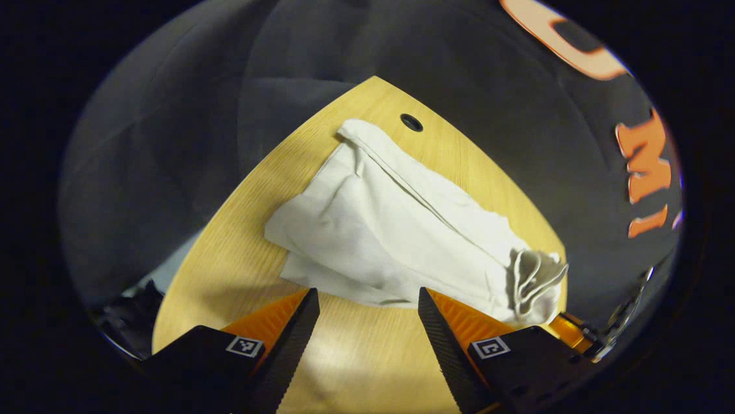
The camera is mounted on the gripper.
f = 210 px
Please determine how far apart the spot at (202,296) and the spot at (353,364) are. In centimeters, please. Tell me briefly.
Taking depth into account, the spot at (202,296) and the spot at (353,364) are 15.8 centimeters apart.
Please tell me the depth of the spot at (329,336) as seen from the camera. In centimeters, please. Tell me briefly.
The spot at (329,336) appears at a camera distance of 15.6 centimeters.
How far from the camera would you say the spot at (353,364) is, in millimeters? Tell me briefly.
The camera is separated from the spot at (353,364) by 149 millimeters.
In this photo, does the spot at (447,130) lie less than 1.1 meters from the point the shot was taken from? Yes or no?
yes
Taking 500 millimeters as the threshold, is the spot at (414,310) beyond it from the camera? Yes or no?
no
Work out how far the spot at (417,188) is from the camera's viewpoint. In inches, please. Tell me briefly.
The z-distance from the camera to the spot at (417,188) is 11.4 inches.
